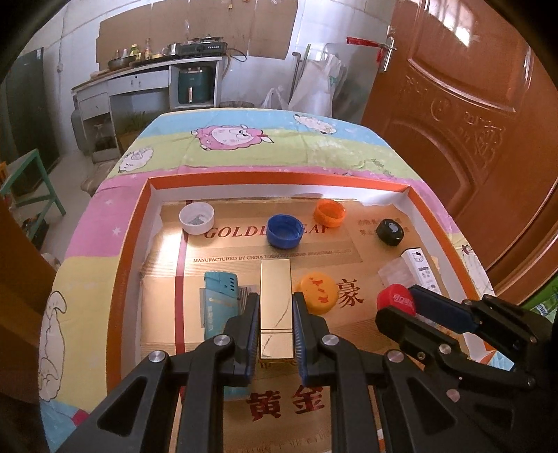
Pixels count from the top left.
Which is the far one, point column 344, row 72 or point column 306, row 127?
point column 344, row 72

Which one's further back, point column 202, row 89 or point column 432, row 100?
point column 202, row 89

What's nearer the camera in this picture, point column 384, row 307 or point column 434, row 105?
point column 384, row 307

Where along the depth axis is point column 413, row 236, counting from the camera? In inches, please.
8.3 inches

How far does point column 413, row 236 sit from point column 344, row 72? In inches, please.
57.7 inches

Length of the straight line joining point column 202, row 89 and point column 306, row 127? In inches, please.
51.2 inches

